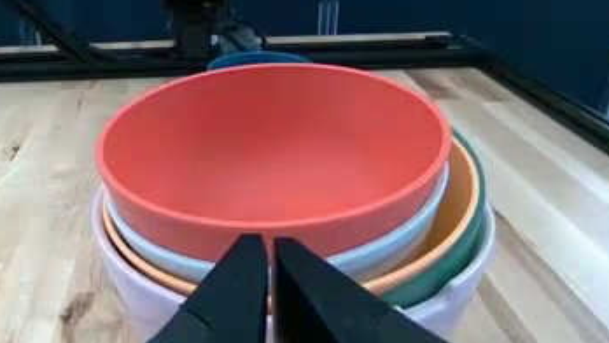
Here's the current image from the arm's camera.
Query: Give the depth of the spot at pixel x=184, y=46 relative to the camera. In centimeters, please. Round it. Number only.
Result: 72
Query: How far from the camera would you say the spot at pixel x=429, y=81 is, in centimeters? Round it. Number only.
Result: 73
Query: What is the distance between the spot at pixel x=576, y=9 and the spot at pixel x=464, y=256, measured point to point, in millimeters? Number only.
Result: 1704
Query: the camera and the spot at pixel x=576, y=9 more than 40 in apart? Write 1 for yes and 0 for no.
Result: 1
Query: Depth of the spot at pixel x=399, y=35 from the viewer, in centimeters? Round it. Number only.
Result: 88
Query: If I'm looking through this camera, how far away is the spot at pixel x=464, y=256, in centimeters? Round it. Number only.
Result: 23
